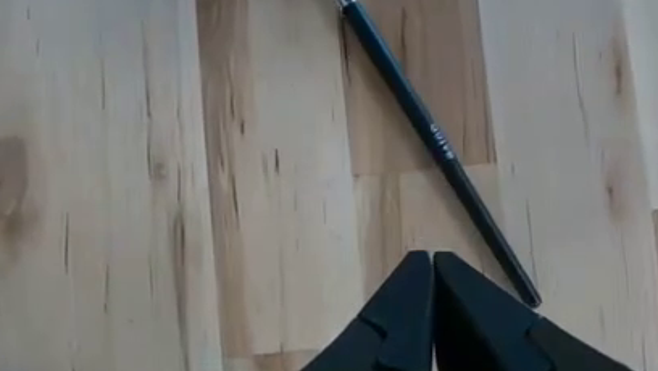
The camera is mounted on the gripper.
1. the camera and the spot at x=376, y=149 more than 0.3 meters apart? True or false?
False
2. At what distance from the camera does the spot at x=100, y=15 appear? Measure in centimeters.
Approx. 17.4 centimeters
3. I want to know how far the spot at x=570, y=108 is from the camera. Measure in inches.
Approx. 5.9 inches
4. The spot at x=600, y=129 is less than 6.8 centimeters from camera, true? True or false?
False
